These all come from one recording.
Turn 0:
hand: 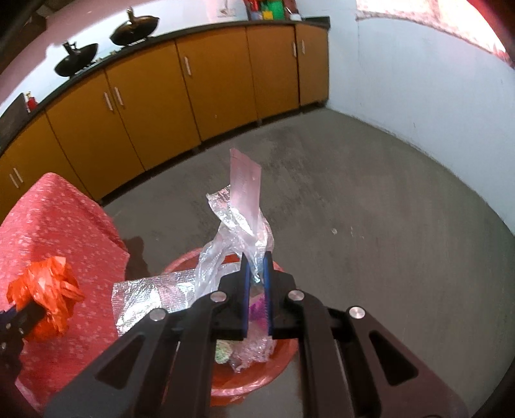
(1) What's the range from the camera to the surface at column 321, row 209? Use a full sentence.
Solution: The z-distance from the camera to the surface at column 321, row 209 is 762 mm.
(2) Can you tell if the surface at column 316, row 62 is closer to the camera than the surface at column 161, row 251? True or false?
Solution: false
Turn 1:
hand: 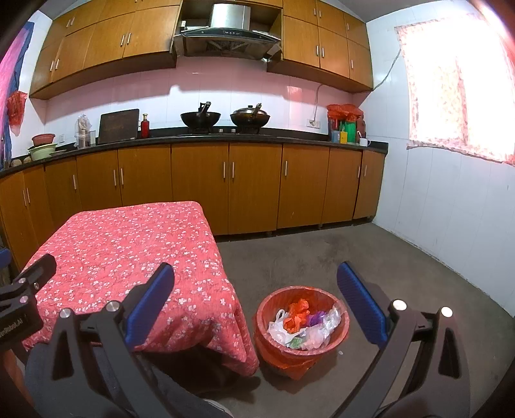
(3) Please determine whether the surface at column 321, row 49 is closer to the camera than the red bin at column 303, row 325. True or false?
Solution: false
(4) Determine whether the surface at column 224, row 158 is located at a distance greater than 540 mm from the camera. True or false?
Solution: true
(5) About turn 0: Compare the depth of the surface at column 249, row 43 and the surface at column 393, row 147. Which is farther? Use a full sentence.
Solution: Of the surface at column 249, row 43 and the surface at column 393, row 147, the more distant from the viewpoint is the surface at column 393, row 147.
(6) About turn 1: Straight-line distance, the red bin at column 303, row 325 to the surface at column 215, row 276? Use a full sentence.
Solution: Taking depth into account, the red bin at column 303, row 325 and the surface at column 215, row 276 are 431 mm apart.
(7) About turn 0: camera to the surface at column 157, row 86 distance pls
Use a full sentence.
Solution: The surface at column 157, row 86 lies at roughly 770 mm from the camera.
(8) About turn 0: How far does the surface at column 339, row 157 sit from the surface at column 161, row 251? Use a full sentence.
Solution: The surface at column 161, row 251 and the surface at column 339, row 157 are 991 mm apart.
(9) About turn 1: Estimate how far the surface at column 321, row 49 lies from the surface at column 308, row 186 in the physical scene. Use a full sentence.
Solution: Measured in 3D, the distance from the surface at column 308, row 186 to the surface at column 321, row 49 is 1359 mm.
